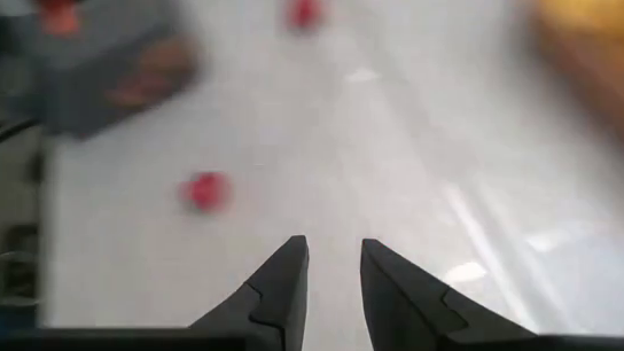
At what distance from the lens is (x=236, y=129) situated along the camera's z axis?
0.346 m

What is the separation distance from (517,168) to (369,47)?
0.537ft

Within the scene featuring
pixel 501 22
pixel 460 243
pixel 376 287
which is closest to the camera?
pixel 376 287

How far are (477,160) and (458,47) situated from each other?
4.11 inches

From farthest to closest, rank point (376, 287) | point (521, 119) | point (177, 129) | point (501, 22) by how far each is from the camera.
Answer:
point (177, 129) > point (501, 22) > point (521, 119) > point (376, 287)

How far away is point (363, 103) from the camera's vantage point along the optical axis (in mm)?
314

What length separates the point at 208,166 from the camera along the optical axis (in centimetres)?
33.7

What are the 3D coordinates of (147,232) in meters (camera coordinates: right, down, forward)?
(-0.147, 0.051, 0.325)

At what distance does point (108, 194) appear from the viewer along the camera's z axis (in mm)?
360

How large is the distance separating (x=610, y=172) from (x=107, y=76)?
399mm

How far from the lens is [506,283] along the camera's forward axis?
0.736 ft

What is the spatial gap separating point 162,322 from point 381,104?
24.7cm

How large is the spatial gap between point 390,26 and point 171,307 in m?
0.305

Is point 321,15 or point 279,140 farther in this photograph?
point 321,15

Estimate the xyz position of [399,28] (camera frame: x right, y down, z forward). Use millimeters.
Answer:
(78, -131, 336)

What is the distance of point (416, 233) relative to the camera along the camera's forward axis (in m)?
0.254

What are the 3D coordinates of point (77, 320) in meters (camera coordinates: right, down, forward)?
(-0.200, 0.124, 0.306)

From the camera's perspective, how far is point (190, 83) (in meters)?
0.387

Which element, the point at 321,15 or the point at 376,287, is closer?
the point at 376,287

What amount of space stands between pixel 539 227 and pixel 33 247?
0.433 metres

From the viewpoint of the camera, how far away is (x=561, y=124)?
0.255 meters

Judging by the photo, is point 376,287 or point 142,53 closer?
point 376,287

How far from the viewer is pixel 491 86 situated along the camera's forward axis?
0.931ft
